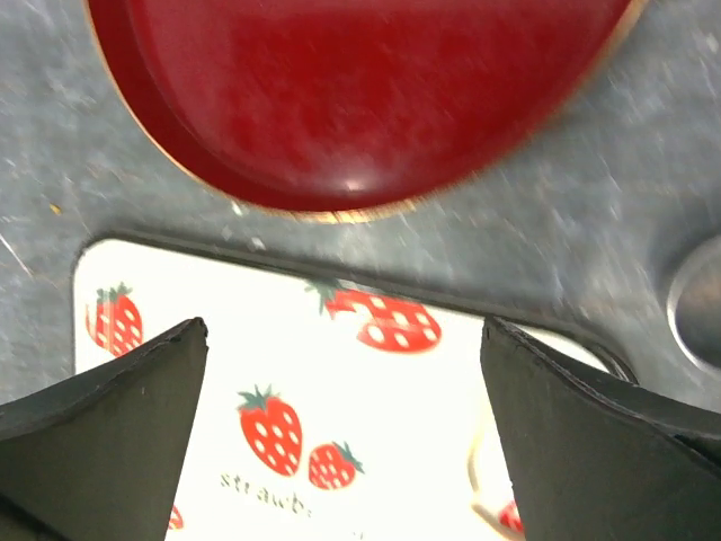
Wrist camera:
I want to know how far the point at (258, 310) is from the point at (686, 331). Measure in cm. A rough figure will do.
23 centimeters.
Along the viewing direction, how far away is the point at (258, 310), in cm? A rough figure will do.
30 centimeters.
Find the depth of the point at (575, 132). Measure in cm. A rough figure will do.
22 centimeters.
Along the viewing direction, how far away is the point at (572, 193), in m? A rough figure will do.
0.23 meters.
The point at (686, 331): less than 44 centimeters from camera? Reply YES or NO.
YES.
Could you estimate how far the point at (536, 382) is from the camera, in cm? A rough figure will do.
11 centimeters.
